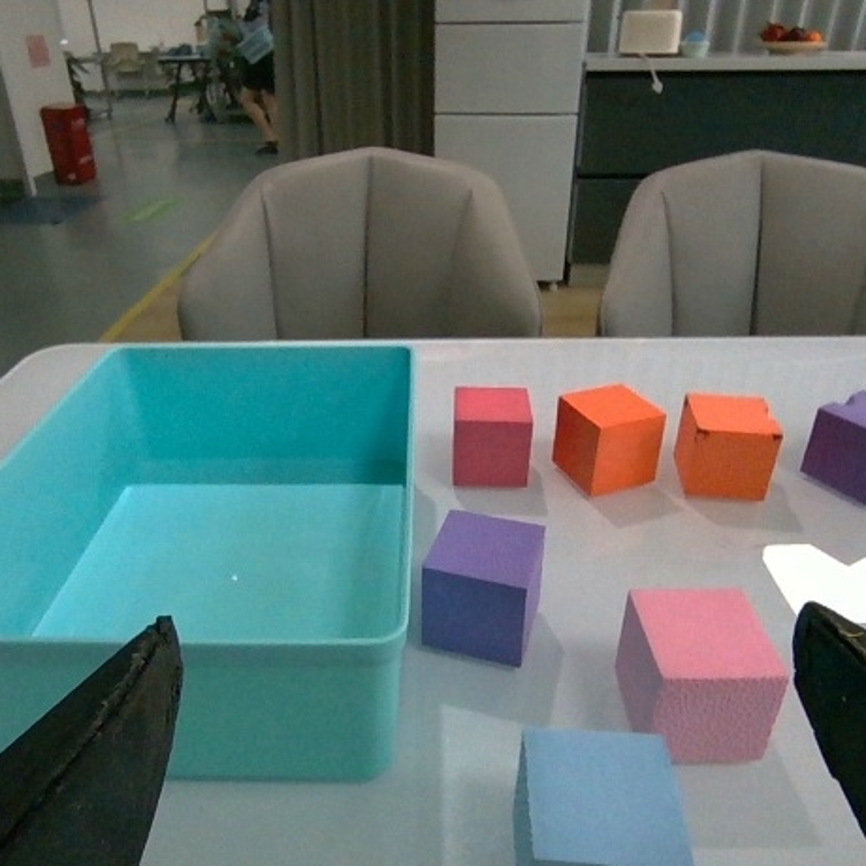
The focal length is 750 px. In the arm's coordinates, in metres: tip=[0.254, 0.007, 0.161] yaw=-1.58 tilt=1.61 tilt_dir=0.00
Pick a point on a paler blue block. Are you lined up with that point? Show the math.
Paler blue block: at (601, 810)
Going straight down, the gripper lands: below the picture
Offset right in the picture ~ 0.075 m
Offset up in the picture ~ 0.108 m
Picture right, in the arm's axes = (cos(yaw), sin(yaw)) = (cos(-1.58), sin(-1.58)) = (-0.009, -1.000)
Picture up, in the arm's axes = (-sin(yaw), cos(yaw)) = (1.000, -0.009)
Move = offset right * picture right + offset up * picture up = 0.075 * (-0.009, -1.000) + 0.108 * (1.000, -0.009) = (0.107, -0.076) m
Goal = tip + move = (0.254, 0.007) + (0.107, -0.076) = (0.361, -0.069) m
Length of the move = sqrt(0.107**2 + (-0.076)**2) = 0.131 m
Lined up (within 0.02 m)? 0.131 >= 0.02, so no
